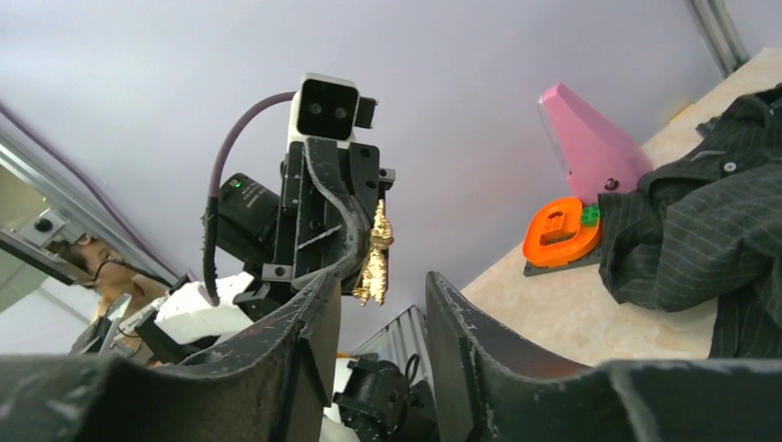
If you want to line up with the garment at (691, 246), is it a left or a right move? Answer in JSON.
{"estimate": "right"}
How far forward is the garment at (691, 246), measured from the fingertips along where the gripper points? Give it in cm. Answer in JSON.
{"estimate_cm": 13.3}
